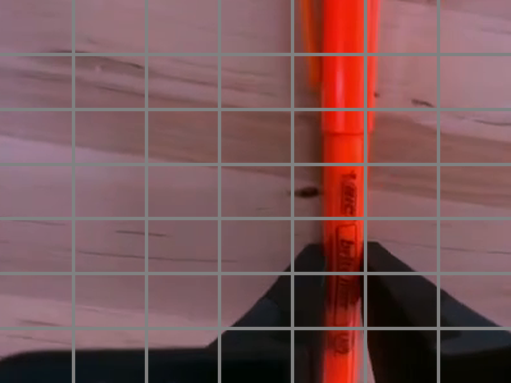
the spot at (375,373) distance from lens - 8.3 centimeters
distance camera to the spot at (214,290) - 10.5 centimeters
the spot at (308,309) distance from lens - 6.9 centimeters
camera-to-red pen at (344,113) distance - 8.2 centimeters
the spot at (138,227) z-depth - 10.2 centimeters
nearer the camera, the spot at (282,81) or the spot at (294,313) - The spot at (294,313)
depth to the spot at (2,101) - 9.5 centimeters
